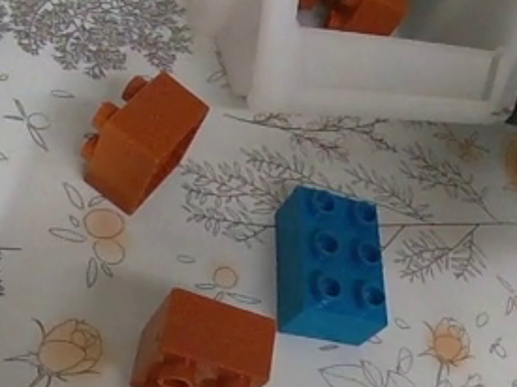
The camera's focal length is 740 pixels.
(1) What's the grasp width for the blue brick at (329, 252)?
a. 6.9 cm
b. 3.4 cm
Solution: b.
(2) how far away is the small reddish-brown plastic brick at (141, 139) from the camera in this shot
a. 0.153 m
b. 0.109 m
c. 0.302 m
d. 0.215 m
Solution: d.
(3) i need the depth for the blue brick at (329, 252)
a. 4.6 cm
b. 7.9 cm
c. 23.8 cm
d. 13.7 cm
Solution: c.
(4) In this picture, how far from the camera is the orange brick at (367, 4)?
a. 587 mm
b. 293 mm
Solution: b.
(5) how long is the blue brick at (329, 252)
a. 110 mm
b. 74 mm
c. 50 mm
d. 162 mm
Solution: c.
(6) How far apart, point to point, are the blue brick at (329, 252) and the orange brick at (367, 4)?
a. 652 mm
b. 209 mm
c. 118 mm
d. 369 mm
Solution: c.
